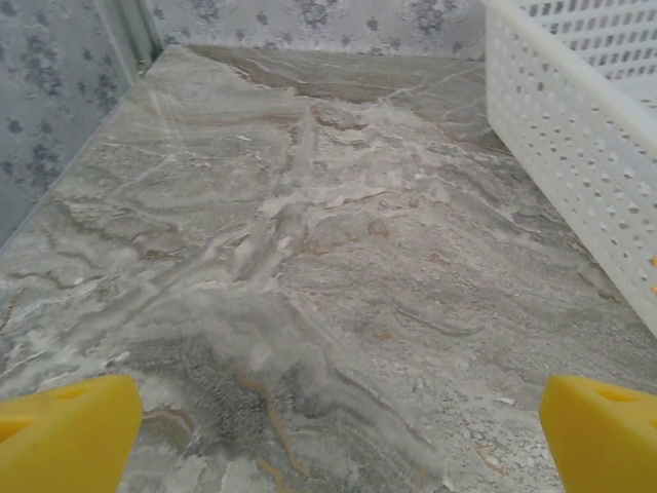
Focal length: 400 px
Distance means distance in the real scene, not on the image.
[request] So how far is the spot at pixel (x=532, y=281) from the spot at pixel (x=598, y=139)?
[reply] roughly 87 millimeters
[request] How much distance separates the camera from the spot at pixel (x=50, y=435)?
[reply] roughly 67 millimeters
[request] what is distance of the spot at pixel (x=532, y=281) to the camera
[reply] roughly 235 millimeters
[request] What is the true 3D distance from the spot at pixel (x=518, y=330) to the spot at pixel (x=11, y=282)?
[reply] roughly 296 millimeters
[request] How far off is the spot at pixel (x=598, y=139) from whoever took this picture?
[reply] roughly 185 millimeters
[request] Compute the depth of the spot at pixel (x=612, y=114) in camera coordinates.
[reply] roughly 164 millimeters
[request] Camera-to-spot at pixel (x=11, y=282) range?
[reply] roughly 240 millimeters
